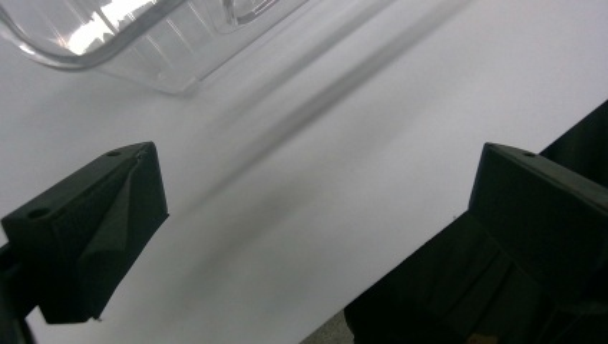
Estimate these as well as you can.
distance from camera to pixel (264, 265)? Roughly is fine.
15 cm.
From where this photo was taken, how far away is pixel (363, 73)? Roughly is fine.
14 cm.
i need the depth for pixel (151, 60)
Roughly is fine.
13 cm.
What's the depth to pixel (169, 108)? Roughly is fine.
13 cm.
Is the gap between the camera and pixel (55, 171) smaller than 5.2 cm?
No.
